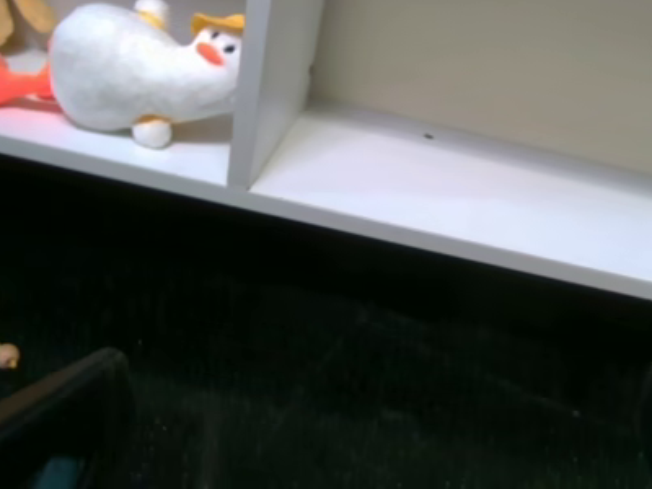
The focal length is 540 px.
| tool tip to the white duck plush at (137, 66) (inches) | 11 |
